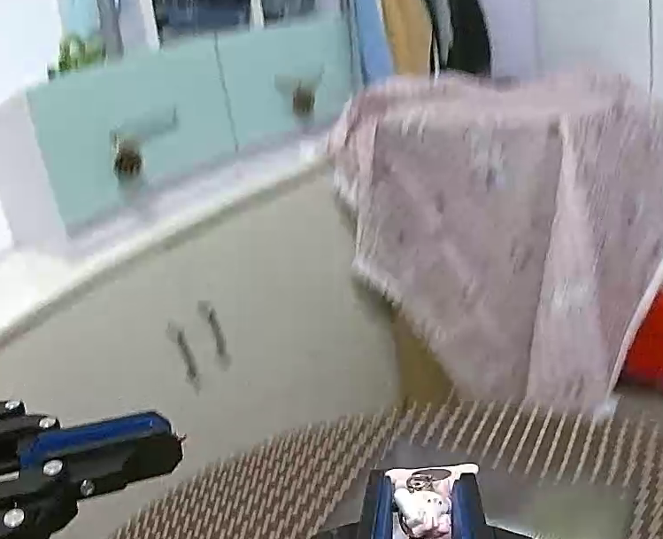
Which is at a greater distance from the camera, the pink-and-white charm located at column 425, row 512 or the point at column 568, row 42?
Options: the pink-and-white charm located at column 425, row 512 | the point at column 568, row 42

the point at column 568, row 42

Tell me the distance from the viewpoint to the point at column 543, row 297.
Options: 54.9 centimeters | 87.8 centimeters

87.8 centimeters

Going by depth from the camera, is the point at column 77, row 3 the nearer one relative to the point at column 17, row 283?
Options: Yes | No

No

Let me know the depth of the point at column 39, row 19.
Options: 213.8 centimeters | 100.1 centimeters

100.1 centimeters

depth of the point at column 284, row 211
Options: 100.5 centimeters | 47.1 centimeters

100.5 centimeters

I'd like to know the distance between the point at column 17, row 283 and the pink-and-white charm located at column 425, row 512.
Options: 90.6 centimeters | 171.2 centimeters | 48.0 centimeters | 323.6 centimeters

90.6 centimeters

